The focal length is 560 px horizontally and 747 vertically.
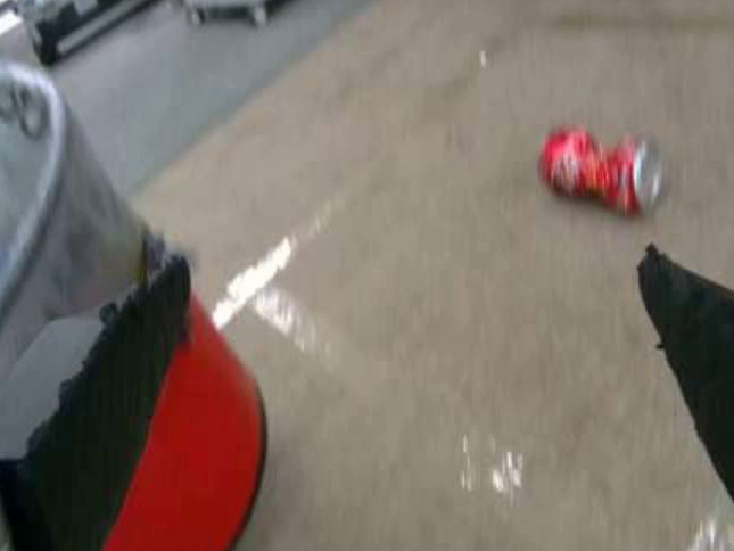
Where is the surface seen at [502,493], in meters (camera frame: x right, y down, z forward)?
(0.110, 0.133, 0.447)

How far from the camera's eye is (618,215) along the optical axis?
1.964ft

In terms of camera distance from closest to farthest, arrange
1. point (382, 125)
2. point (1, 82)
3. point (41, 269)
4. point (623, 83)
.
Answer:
1. point (41, 269)
2. point (1, 82)
3. point (623, 83)
4. point (382, 125)

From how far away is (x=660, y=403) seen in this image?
0.446m

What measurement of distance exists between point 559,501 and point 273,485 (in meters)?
0.268

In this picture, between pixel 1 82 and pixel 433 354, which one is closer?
pixel 1 82

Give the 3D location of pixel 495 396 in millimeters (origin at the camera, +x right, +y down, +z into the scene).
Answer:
(119, 84, 510)

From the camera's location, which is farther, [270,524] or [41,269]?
[270,524]

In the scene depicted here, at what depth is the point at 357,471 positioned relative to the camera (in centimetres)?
51.5

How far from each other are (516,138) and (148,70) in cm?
151.8

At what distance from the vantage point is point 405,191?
0.789 metres

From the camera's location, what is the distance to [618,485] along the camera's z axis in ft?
1.364

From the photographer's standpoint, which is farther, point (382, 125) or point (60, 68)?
point (60, 68)

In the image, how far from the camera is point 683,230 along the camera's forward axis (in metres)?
0.552

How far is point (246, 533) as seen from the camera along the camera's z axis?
0.517m

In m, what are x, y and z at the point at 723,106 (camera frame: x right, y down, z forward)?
(0.421, -0.150, 0.648)

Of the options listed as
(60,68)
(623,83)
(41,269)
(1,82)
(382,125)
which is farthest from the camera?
(60,68)

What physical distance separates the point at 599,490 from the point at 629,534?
35 mm

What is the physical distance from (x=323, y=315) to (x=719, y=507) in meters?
0.432

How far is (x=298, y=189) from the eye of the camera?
91.7cm

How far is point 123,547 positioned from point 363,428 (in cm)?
22.8

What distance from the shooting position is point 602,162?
0.588 metres

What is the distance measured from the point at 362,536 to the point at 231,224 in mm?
554
